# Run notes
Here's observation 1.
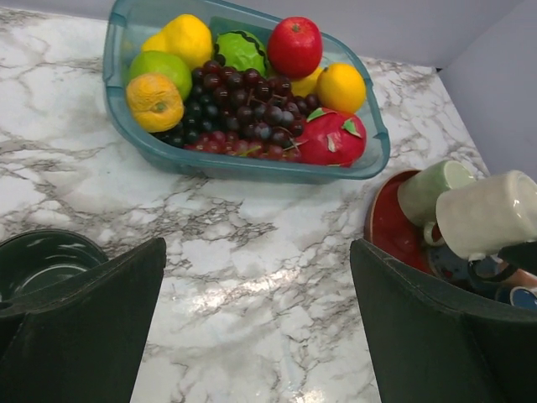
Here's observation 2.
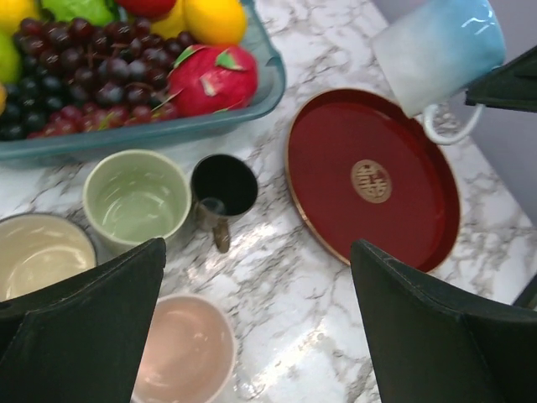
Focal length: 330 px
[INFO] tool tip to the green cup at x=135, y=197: 25cm
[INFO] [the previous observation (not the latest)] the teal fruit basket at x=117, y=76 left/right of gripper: Left
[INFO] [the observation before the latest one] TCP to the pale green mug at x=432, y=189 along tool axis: 25cm
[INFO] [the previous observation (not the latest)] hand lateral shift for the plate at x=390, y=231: 19cm to the right
